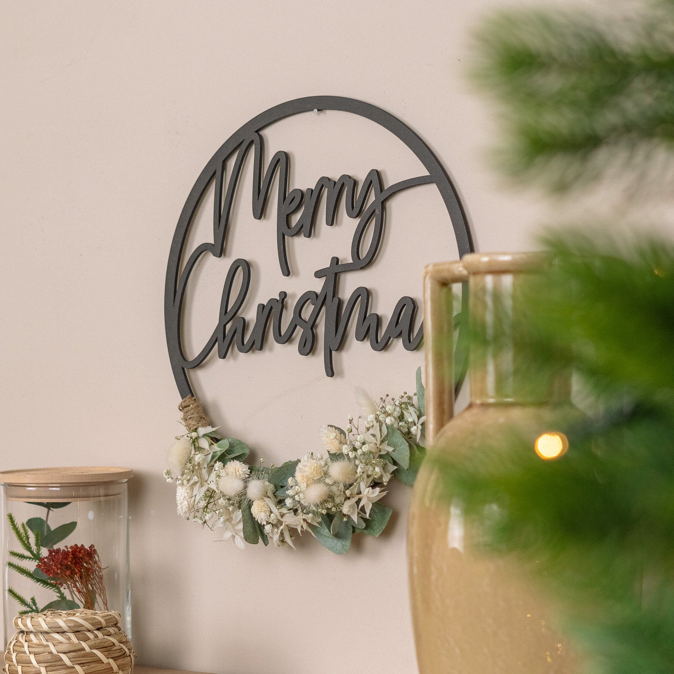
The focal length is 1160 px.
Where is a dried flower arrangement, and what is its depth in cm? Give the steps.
Location: (304, 479)
Opposite edges: (177, 497), (423, 455)
Apparent size = √((423 − 177)² + (497 − 455)²) = 250 px
Physical size ≈ 17.0 cm
Depth = focal length × physical size ÷ apparent size = 1160 × 17.0 ÷ 250 = 78.9 cm
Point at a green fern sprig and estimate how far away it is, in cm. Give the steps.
Location: (30, 575)
Opposite edges: (7, 562), (53, 588)
Apparent size = √((53 − 7)² + (588 − 562)²) = 53 px
Physical size ≈ 3.8 cm
Depth = focal length × physical size ÷ apparent size = 1160 × 3.8 ÷ 53 = 83.2 cm
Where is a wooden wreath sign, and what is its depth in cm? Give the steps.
Location: (366, 437)
Opposite edges: (286, 541), (316, 96)
Apparent size = √((316 − 286)² + (541 − 96)²) = 446 px
Physical size ≈ 31.1 cm
Depth = focal length × physical size ÷ apparent size = 1160 × 31.1 ÷ 446 = 80.9 cm
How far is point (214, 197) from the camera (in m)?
0.87
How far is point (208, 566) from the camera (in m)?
0.86
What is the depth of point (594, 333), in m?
0.34
